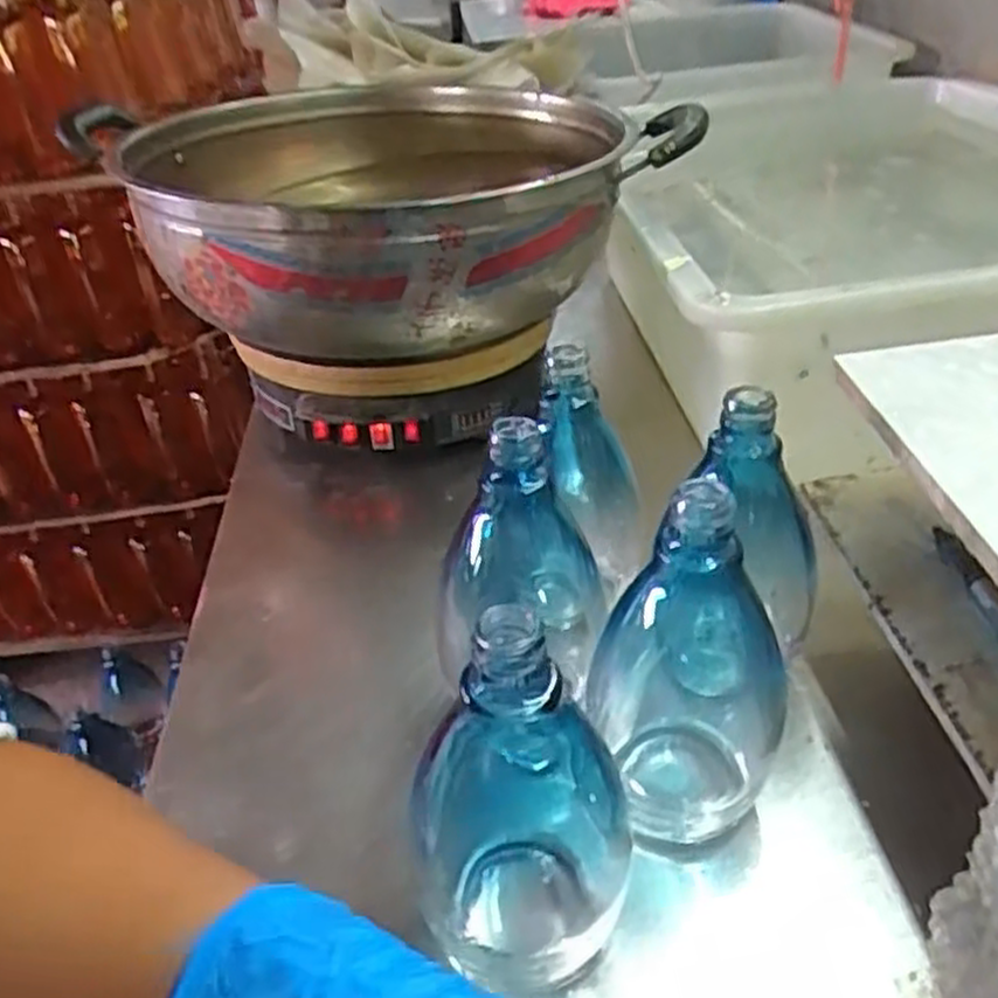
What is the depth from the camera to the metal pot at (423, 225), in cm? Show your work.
Edges: (56, 131), (705, 131)
Actual size across the view ≈ 47.0 cm
Size in pixels = 705 - 56 = 649 px
Focal length ≈ 920 px
Distance from the camera = focal length × actual size / size in pixels = 920 × 47.0 / 649 = 66.6 cm
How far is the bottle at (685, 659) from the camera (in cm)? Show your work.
Edges: (660, 522), (748, 813)
Actual size across the view ≈ 11.8 cm
Size in pixels = √((748 - 660)² + (813 - 522)²) = 304 px
Distance from the camera = focal length × actual size / size in pixels = 920 × 11.8 / 304 = 35.7 cm
